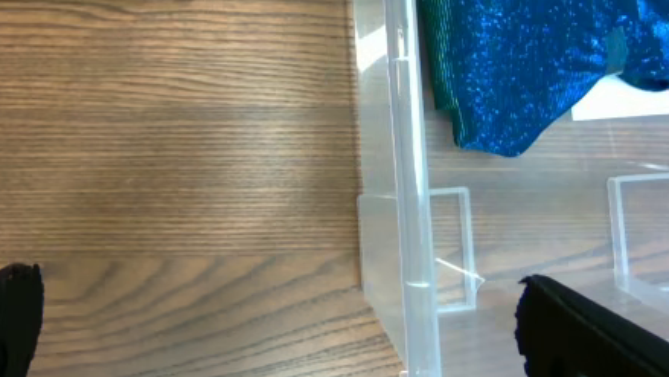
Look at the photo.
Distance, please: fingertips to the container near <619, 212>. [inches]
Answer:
roughly 12.8 in
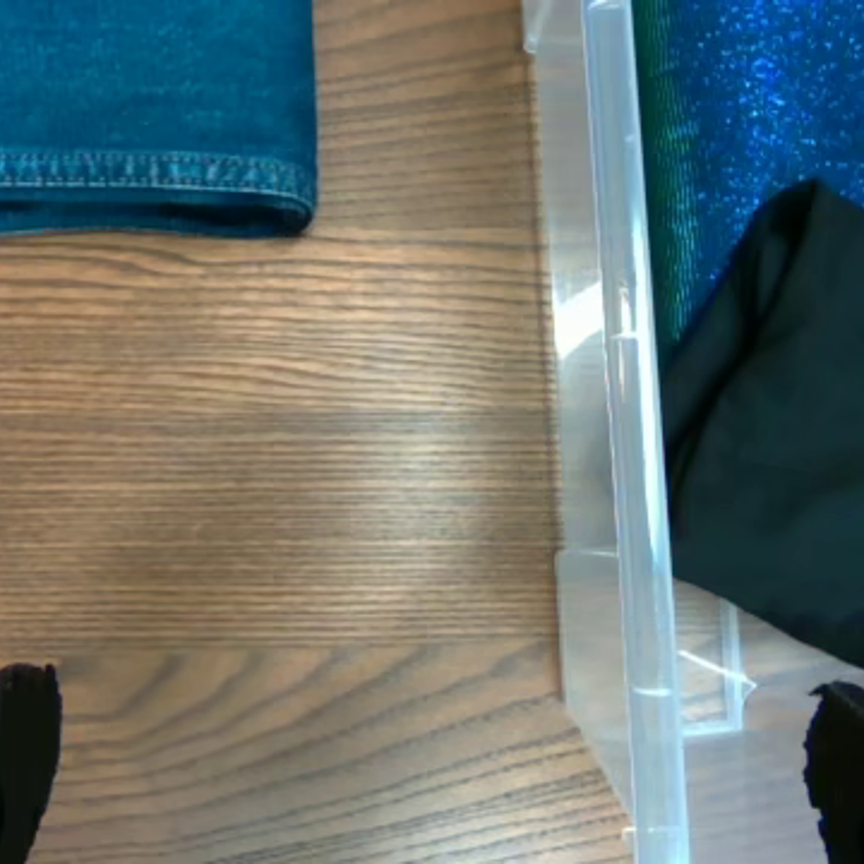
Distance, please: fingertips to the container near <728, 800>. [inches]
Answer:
roughly 10.6 in
